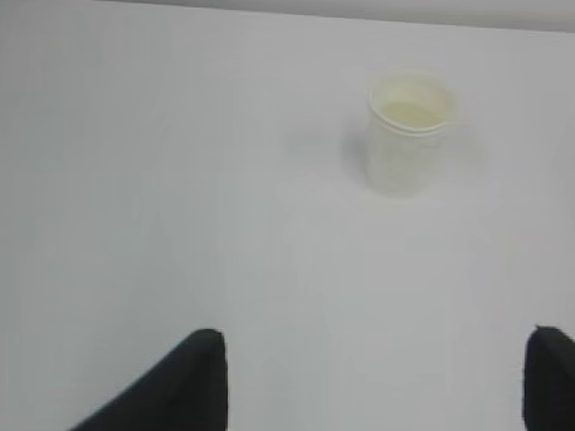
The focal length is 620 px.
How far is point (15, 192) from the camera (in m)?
0.483
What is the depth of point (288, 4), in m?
0.733
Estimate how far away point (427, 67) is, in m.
0.654
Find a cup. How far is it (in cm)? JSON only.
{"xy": [410, 105], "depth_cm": 50.7}
